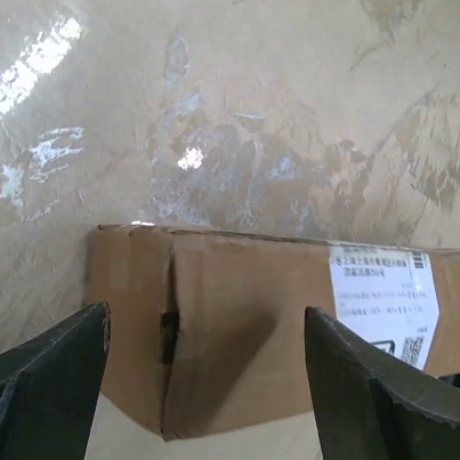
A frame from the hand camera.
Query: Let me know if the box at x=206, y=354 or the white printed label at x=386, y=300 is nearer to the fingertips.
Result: box
